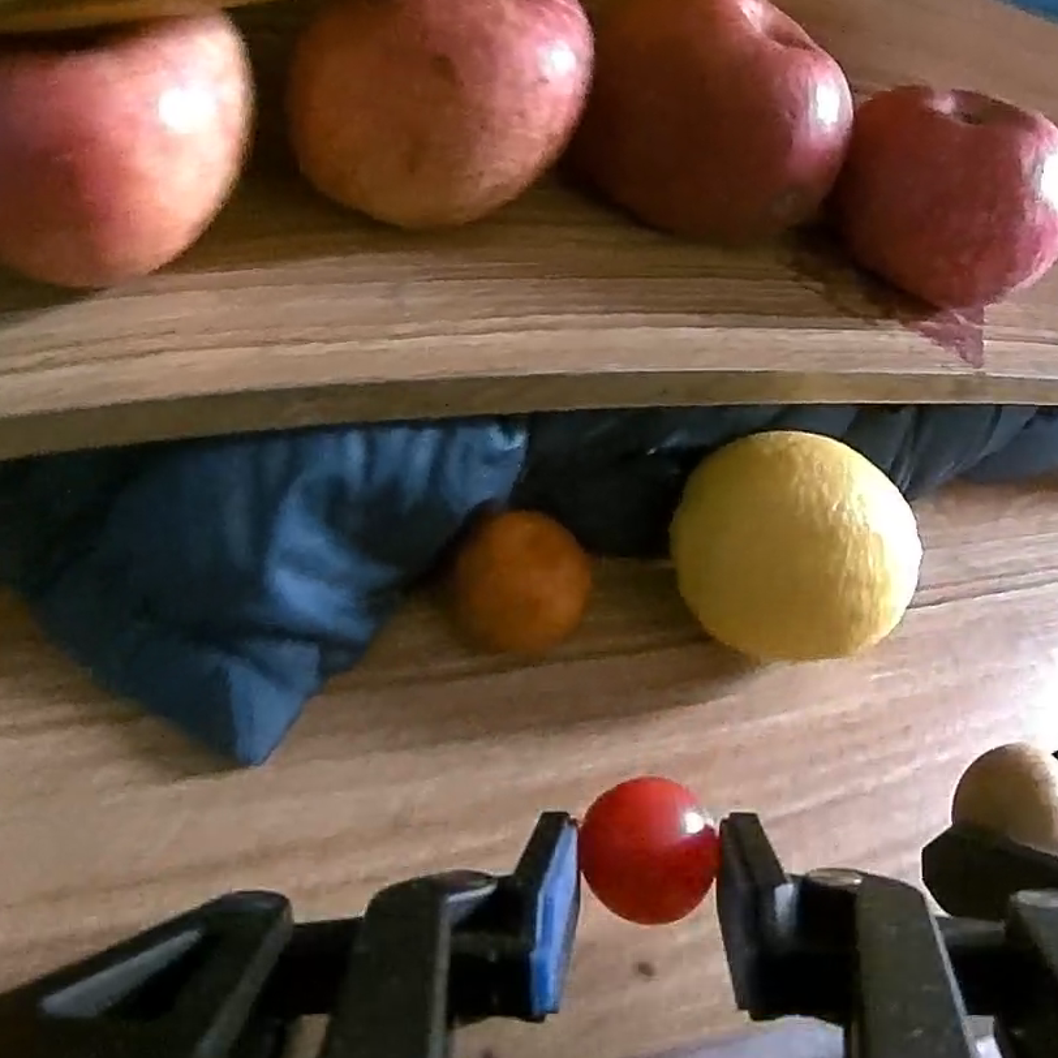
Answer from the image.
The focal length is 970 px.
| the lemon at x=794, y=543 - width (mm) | 61 |
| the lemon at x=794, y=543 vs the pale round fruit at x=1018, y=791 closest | pale round fruit |
